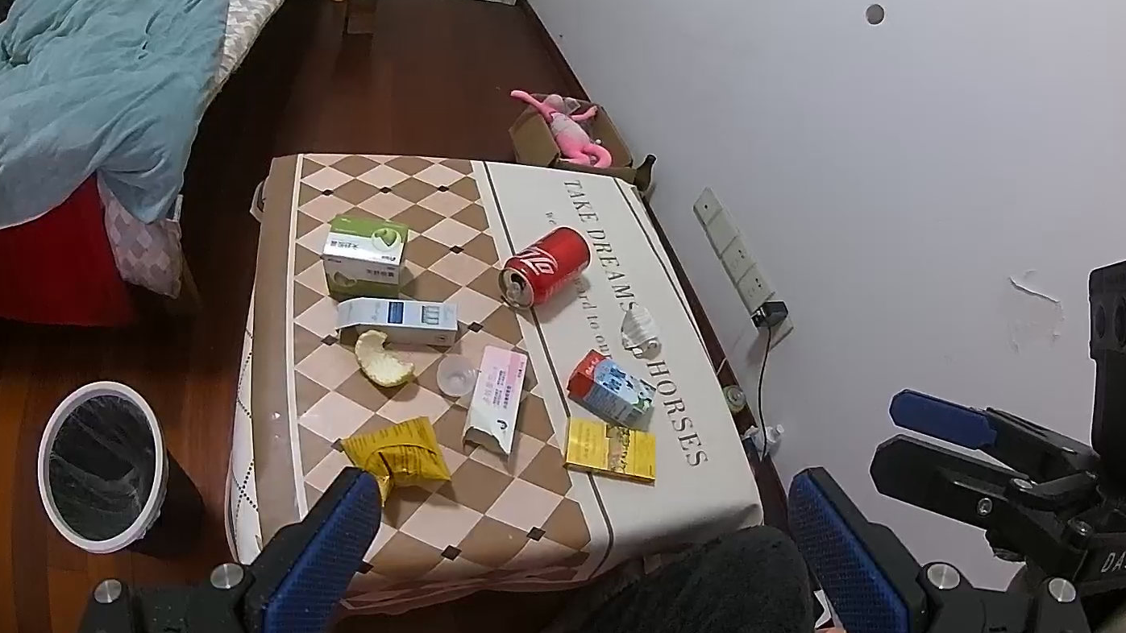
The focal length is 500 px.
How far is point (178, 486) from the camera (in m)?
0.53
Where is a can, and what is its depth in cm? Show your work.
Position in the image: (553, 261)
Endpoints: (503, 295), (585, 242)
Apparent size = sqrt((585 - 503)**2 + (295 - 242)**2) = 98 px
Real size ~ 11.8 cm
Depth = focal length * real size / apparent size = 500 * 11.8 / 98 = 60.2 cm
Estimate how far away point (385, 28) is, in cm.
174.7
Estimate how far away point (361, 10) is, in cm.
158.2
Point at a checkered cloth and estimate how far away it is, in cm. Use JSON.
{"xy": [504, 519], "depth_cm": 43.0}
